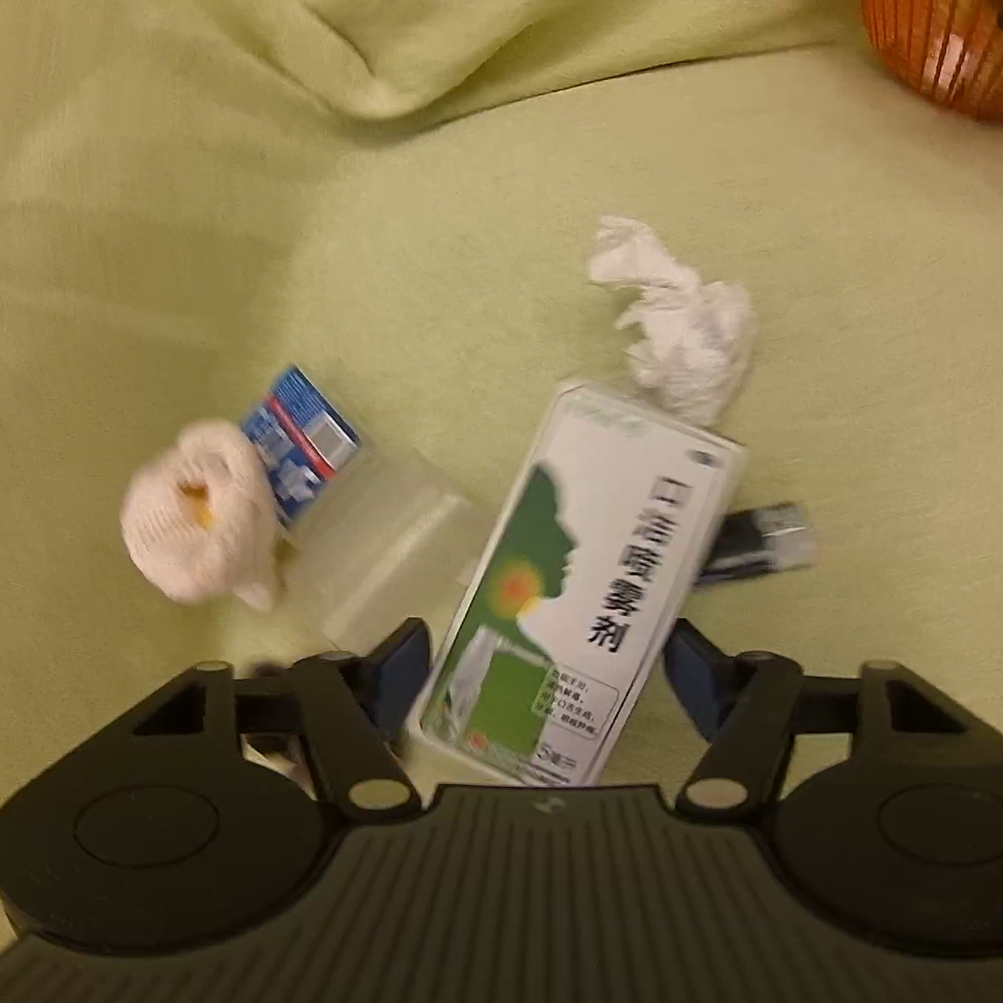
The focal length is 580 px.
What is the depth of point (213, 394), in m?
0.265
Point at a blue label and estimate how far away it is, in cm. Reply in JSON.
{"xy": [309, 447], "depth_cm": 22.4}
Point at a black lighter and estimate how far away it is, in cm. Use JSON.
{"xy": [764, 535], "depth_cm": 18.1}
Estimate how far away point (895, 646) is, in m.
0.163
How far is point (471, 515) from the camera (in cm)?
21.5
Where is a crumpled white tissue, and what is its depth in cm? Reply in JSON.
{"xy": [680, 325], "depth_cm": 18.8}
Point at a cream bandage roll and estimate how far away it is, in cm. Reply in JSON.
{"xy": [194, 525], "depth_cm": 18.6}
